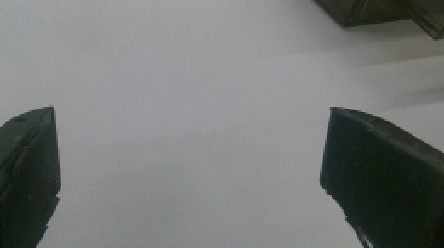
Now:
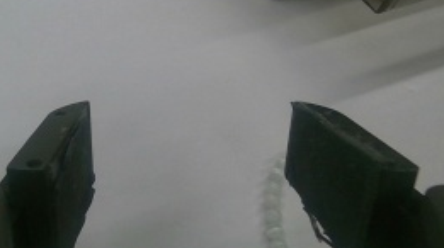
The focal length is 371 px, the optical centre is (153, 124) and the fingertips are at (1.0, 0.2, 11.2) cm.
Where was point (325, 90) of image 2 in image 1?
[378, 103]
